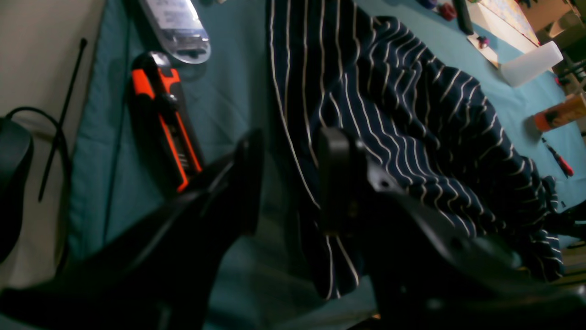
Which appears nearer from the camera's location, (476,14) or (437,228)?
(437,228)

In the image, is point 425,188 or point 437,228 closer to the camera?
point 437,228

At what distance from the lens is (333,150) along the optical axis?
9.6 cm

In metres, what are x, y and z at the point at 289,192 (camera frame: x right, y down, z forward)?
(-0.009, 0.027, 0.272)

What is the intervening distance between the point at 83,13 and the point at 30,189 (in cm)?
17.7

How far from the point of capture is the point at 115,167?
0.673ft

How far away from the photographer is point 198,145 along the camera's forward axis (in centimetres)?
23.7

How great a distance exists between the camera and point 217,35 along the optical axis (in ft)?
0.992

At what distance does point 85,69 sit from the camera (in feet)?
0.731

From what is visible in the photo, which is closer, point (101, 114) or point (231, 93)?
point (101, 114)

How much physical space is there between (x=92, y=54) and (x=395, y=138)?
14.79 inches

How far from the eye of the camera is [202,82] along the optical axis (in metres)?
0.271

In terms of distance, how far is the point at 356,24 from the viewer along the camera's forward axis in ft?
1.342

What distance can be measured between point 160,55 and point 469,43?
751 millimetres

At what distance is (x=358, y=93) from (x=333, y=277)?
26.4cm

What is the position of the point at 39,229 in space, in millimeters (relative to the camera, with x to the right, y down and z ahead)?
(-184, 44, 174)

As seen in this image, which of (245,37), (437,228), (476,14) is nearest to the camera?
(437,228)

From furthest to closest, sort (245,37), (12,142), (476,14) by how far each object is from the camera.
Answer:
(476,14) > (245,37) > (12,142)

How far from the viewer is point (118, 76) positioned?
23.0 cm

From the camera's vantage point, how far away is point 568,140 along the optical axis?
0.738 m

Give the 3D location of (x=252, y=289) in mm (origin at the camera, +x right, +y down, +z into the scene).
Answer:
(-41, 109, 223)

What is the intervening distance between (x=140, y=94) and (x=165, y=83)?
2.5 cm

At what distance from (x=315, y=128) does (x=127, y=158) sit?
198 millimetres
